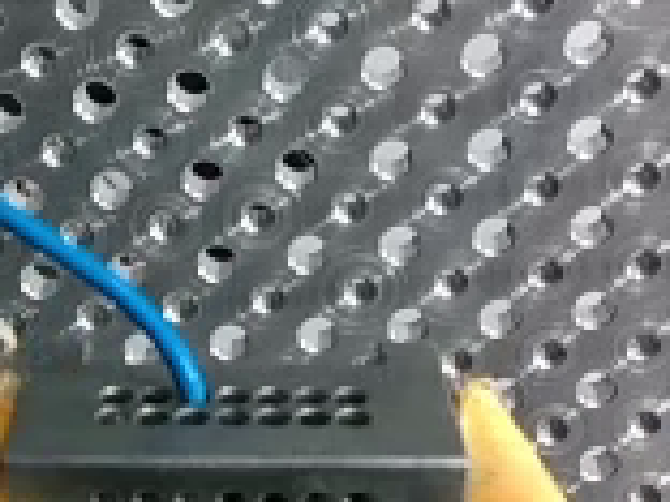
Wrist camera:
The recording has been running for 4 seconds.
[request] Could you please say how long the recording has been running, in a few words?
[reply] 4 seconds
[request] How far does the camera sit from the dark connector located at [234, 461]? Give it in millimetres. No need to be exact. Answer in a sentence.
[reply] Its depth is about 121 millimeters.
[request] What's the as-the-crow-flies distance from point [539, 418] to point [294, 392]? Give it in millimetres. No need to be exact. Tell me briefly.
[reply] Just about 179 millimeters.
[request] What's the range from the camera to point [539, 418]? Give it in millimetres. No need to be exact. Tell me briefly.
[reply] 301 millimeters.
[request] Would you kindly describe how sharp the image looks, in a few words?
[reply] Blurry and low resolution
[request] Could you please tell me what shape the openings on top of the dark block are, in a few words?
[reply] Rounded, like small ovals
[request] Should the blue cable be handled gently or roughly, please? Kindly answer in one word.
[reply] Gently
